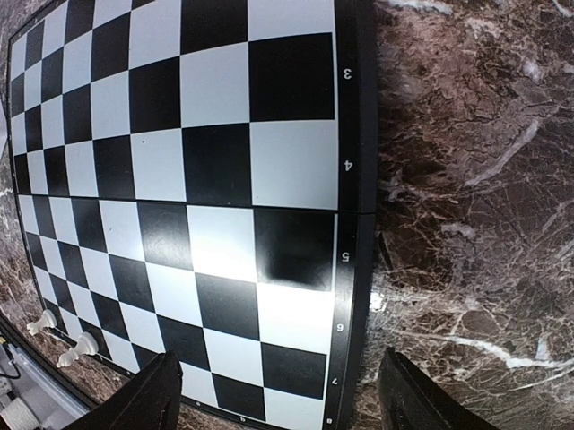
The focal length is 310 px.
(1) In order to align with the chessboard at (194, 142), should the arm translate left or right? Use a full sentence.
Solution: With respect to the fingers, the chessboard at (194, 142) is located on the left.
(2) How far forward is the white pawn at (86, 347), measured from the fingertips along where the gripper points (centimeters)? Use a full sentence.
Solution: The along-axis distance from the fingertips to the white pawn at (86, 347) works out to 6.3 cm.
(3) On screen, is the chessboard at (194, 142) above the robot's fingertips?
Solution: Yes.
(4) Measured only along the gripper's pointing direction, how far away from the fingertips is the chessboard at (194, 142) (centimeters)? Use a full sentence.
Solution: The chessboard at (194, 142) lies ahead of the gripper tips, along the gripper axis, by 5.9 cm.
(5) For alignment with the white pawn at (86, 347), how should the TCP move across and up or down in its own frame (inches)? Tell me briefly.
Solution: Move the gripper 5.7 in left and 3.3 in down.
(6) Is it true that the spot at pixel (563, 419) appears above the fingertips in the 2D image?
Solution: No.
